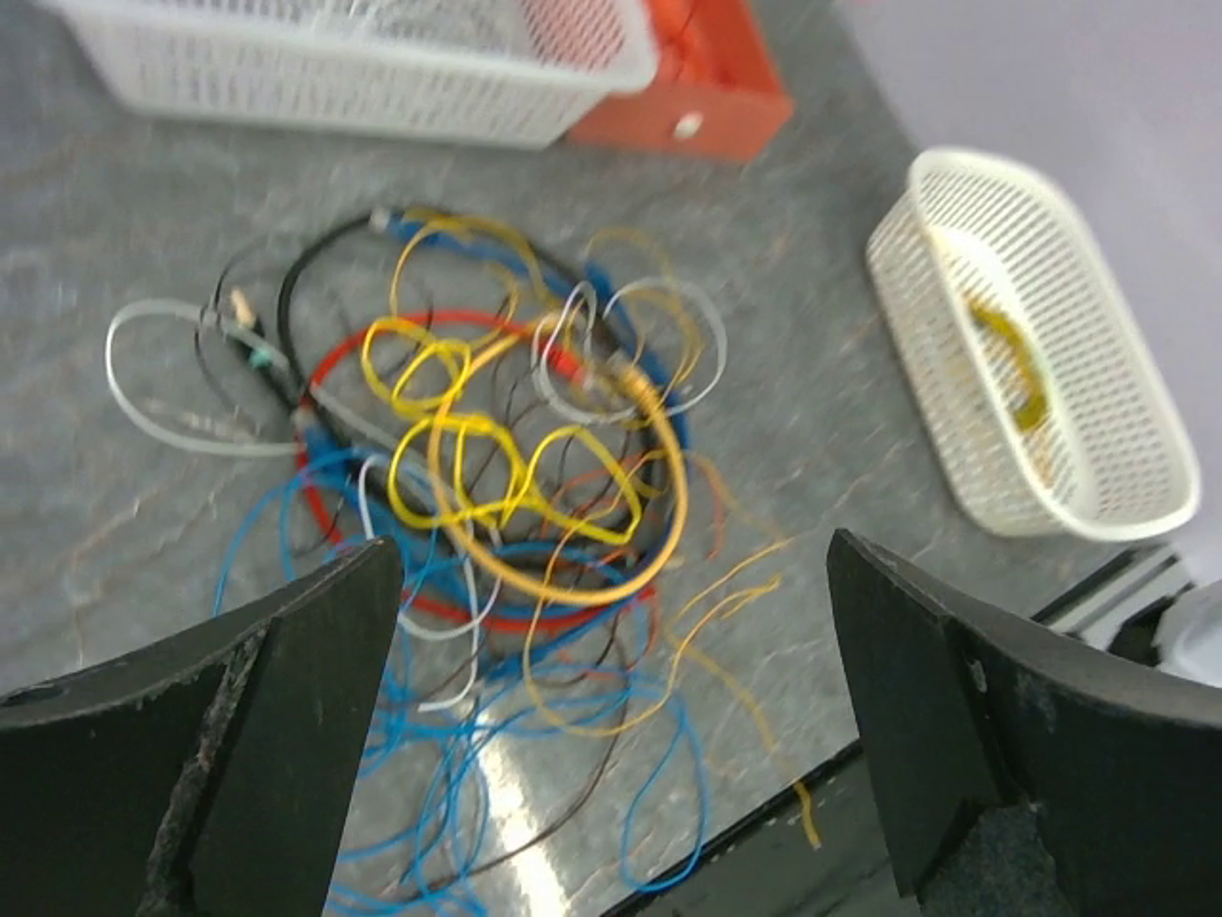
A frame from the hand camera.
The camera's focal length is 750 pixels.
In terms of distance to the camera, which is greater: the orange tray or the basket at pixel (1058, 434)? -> basket
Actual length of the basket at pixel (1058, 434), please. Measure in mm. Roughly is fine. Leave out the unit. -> 353
